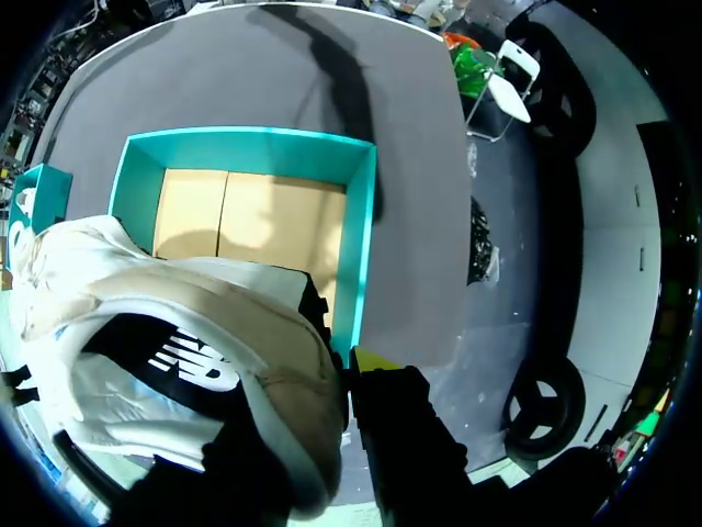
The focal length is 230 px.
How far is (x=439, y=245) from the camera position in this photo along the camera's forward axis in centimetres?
44.0

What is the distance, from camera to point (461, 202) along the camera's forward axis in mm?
451

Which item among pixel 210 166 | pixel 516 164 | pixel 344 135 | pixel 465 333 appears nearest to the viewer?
pixel 210 166

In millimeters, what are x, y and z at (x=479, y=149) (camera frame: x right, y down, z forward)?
(1038, -841, 1379)

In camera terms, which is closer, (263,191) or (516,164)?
(263,191)

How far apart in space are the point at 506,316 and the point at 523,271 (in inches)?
16.04

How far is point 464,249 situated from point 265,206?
408mm

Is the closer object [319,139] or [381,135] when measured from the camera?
[319,139]

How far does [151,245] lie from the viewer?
324 mm

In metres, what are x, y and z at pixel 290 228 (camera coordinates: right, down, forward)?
(-0.086, -0.054, 0.377)

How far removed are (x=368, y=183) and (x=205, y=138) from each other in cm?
22.7

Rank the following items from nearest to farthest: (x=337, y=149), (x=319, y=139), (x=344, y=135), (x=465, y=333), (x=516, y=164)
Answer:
(x=319, y=139)
(x=337, y=149)
(x=344, y=135)
(x=465, y=333)
(x=516, y=164)

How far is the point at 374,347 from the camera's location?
0.420 m

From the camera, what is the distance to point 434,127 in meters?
0.437

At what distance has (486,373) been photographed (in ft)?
4.704

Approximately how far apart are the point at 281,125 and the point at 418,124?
29.2cm

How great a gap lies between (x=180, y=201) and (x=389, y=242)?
395mm

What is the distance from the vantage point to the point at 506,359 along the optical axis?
1.475 meters

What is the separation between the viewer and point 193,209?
0.341 m

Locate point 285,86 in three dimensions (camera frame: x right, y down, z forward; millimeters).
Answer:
(-117, -365, 373)

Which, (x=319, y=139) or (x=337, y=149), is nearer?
(x=319, y=139)

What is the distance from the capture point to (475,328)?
54.40 inches

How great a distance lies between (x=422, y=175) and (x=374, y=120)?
0.151m
